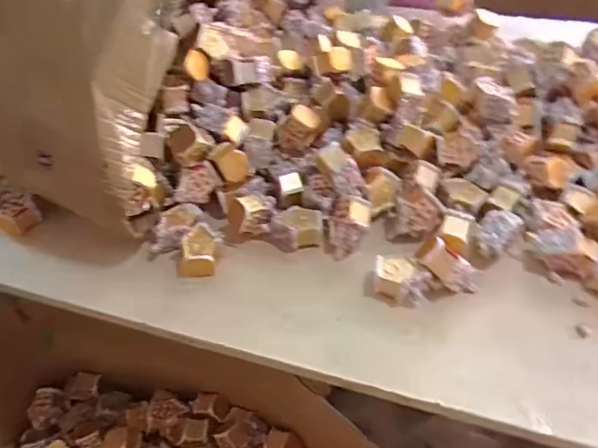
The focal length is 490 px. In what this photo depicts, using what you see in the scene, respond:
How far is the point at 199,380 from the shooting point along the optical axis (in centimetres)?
132.0

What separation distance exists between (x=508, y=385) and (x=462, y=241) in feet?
0.714

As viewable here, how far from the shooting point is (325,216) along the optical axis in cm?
83.2

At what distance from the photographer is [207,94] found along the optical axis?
0.900 meters

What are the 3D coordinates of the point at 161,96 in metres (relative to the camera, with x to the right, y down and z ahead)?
(-0.246, -0.229, 0.887)

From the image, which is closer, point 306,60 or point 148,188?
point 148,188

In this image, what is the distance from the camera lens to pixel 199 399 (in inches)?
39.81

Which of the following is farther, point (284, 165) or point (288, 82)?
point (288, 82)

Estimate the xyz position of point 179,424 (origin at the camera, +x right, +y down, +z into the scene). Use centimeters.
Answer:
(-24.6, 41.0, 101.5)

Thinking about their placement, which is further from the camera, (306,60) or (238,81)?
(306,60)

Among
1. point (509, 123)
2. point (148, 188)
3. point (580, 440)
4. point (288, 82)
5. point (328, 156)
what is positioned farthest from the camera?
point (288, 82)

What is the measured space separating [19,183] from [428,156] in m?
0.718

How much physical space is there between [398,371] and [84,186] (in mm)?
664

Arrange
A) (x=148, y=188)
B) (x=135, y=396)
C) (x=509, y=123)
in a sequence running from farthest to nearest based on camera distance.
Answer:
1. (x=135, y=396)
2. (x=509, y=123)
3. (x=148, y=188)

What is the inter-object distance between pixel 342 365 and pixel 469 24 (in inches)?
31.36

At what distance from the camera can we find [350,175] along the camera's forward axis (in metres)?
0.833

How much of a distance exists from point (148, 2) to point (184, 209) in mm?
320

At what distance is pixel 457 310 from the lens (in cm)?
72.7

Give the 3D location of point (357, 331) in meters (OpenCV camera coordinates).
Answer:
(0.086, 0.159, 0.731)

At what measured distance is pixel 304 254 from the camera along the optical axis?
2.720 ft

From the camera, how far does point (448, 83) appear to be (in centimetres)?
93.9

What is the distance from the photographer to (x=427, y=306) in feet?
2.445

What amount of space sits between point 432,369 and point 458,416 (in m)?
0.067
